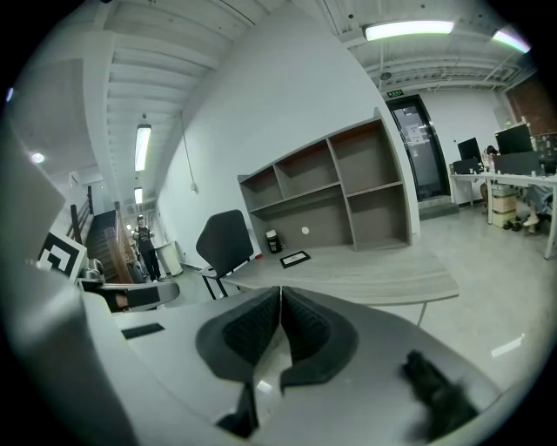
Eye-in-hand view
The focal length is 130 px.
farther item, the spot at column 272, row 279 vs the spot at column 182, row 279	The spot at column 182, row 279
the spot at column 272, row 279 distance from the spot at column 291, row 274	0.09 m
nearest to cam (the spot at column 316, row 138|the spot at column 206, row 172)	The spot at column 316, row 138
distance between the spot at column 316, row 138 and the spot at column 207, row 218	1.46 m
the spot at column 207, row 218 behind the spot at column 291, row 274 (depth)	0.93 m
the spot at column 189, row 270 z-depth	2.54 m
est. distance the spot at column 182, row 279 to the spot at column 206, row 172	2.16 m
